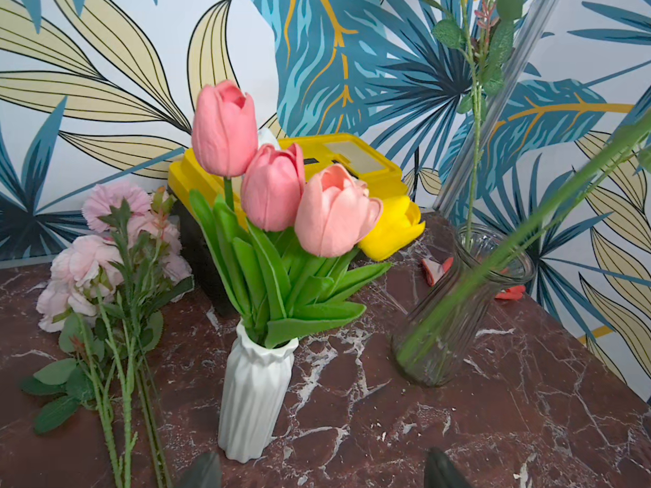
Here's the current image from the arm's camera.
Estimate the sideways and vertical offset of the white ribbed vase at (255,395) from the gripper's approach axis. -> Left 5.5 centimeters and down 15.0 centimeters.
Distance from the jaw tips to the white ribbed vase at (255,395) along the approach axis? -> 16.5 centimeters.
